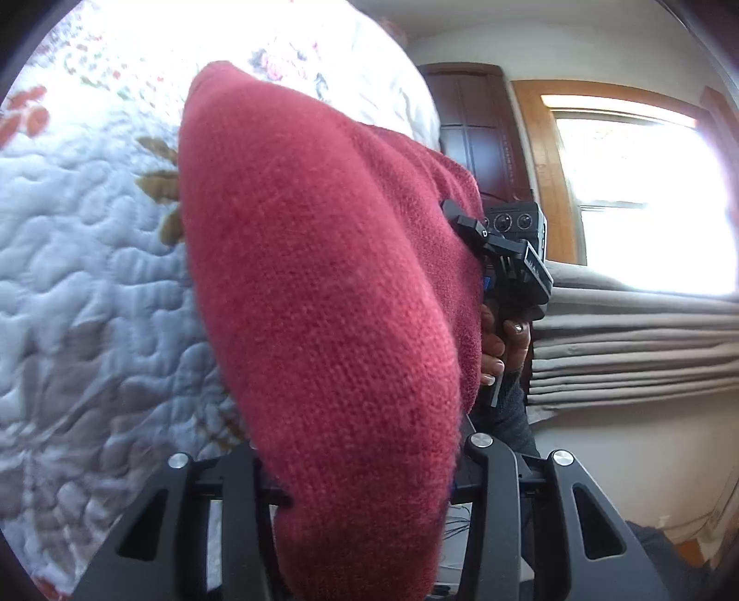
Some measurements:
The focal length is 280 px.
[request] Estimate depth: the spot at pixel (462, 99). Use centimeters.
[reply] 95.8cm
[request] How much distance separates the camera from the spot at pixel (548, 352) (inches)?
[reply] 33.4in
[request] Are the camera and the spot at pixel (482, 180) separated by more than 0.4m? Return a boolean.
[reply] true
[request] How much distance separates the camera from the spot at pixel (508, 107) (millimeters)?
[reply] 910mm
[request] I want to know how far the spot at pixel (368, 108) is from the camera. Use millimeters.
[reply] 624mm
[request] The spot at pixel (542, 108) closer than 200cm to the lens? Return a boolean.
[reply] true
